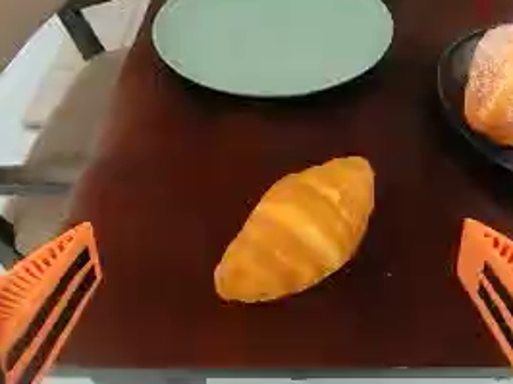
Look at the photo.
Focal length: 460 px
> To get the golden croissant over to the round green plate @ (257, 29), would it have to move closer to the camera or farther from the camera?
farther
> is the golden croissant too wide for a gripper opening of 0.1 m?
no
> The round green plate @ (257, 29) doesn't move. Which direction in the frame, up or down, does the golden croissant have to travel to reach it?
up
